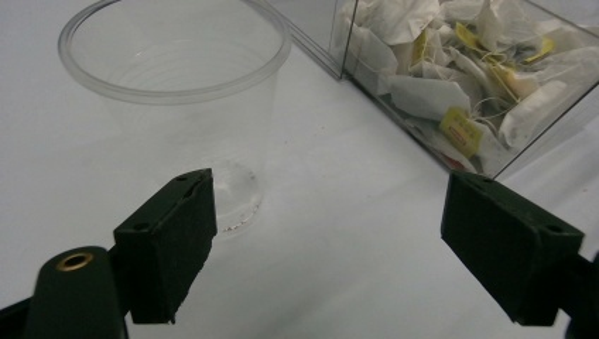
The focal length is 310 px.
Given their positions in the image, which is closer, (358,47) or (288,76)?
(358,47)

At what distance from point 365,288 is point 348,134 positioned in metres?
0.105

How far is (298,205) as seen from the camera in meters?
0.173

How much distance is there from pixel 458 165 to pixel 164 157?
0.173m

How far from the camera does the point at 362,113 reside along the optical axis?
0.228m

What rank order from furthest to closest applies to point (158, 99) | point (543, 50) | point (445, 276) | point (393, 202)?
point (543, 50), point (393, 202), point (445, 276), point (158, 99)

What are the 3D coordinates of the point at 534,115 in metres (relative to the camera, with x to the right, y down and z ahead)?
(0.120, -0.028, 0.155)

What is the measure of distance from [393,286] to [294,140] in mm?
106

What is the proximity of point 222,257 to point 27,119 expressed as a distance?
162mm

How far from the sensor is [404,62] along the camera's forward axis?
0.662ft

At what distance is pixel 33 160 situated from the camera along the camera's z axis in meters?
0.176

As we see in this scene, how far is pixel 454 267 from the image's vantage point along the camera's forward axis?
0.157m

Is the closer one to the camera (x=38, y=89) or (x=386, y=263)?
(x=386, y=263)

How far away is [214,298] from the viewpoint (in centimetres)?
13.8

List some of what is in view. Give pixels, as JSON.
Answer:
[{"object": "tall clear box", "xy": [394, 78]}, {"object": "clear plastic cup", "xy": [175, 91]}]

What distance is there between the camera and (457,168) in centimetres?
19.3

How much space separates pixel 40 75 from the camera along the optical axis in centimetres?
22.3

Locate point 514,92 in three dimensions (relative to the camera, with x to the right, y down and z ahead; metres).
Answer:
(0.117, -0.042, 0.165)
